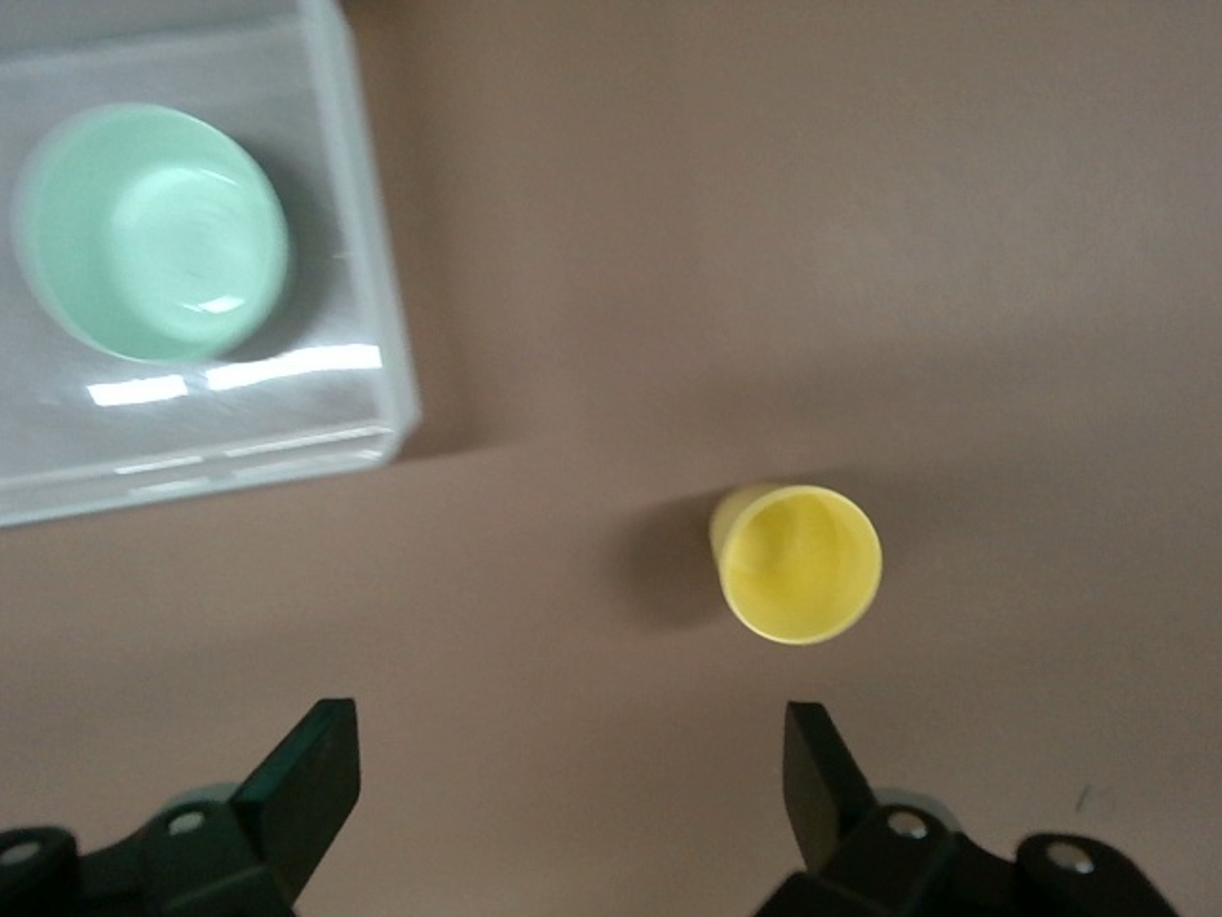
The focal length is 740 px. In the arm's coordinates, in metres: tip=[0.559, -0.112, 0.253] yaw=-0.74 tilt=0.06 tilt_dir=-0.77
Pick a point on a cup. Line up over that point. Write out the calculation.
Cup: at (795, 545)
Where the gripper would land: (572, 535)
Offset right in the image ≈ 0.127 m
Offset up in the image ≈ -0.009 m
Image right, in the arm's axes = (cos(yaw), sin(yaw)) = (cos(-0.74), sin(-0.74)) = (0.738, -0.674)
Image up, in the arm's axes = (-sin(yaw), cos(yaw)) = (0.674, 0.738)
Move = offset right × image right + offset up × image up = 0.127 × (0.738, -0.674) + (-0.009) × (0.674, 0.738) = (0.088, -0.092) m
Goal = tip + move = (0.559, -0.112) + (0.088, -0.092) = (0.647, -0.204) m
Length of the move = √(0.088² + (-0.092)²) = 0.127 m
Already lined up (within 0.02 m)? 0.127 ≥ 0.02, so no
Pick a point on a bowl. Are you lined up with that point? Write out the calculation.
Bowl: at (149, 234)
Where the gripper would land: (572, 535)
Offset right in the image ≈ -0.219 m
Offset up in the image ≈ 0.171 m
Image right, in the arm's axes = (cos(yaw), sin(yaw)) = (cos(-0.74), sin(-0.74)) = (0.738, -0.674)
Image up, in the arm's axes = (-sin(yaw), cos(yaw)) = (0.674, 0.738)
Move = offset right × image right + offset up × image up = -0.219 × (0.738, -0.674) + 0.171 × (0.674, 0.738) = (-0.046, 0.274) m
Goal = tip + move = (0.559, -0.112) + (-0.046, 0.274) = (0.513, 0.162) m
Length of the move = √((-0.046)² + 0.274²) = 0.278 m
Lined up (within 0.02 m)? 0.278 ≥ 0.02, so no
